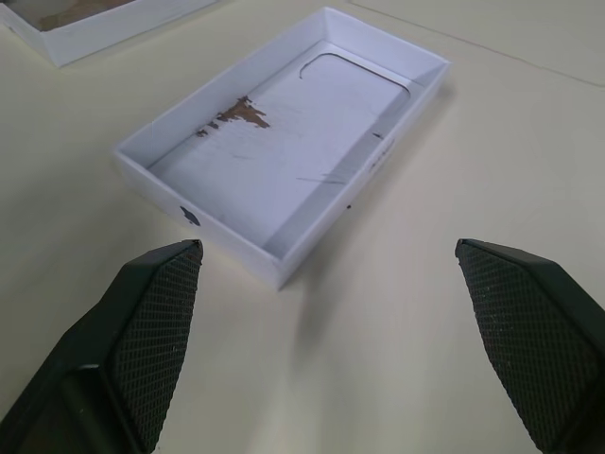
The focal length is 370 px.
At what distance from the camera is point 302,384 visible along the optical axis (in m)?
0.151

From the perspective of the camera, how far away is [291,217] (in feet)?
0.645

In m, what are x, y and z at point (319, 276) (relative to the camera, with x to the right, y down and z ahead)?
(0.010, 0.024, 0.179)

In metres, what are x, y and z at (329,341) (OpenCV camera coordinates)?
(0.014, 0.050, 0.162)

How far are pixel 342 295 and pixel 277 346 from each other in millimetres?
39

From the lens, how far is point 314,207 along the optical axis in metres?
0.201

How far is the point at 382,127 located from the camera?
24.2 cm

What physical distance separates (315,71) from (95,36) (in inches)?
6.03

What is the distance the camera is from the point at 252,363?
0.502 ft

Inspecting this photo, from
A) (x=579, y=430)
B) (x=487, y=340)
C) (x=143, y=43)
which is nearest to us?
(x=579, y=430)

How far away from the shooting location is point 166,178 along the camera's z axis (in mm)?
203

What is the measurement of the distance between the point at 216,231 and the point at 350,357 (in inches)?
3.11

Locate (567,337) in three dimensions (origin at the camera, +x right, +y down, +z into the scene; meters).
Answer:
(0.045, 0.018, 0.061)

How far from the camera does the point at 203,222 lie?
0.549ft

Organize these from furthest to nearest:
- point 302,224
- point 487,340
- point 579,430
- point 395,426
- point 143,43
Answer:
point 143,43
point 302,224
point 395,426
point 487,340
point 579,430

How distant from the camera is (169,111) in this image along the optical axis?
0.659 ft

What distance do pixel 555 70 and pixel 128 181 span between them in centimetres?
33.4

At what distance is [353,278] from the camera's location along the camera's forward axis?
18.0 centimetres

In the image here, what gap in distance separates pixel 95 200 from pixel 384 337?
0.159 metres

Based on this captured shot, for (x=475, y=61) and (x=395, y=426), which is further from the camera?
(x=475, y=61)

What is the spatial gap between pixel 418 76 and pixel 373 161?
102 mm

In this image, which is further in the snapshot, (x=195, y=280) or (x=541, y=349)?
(x=195, y=280)
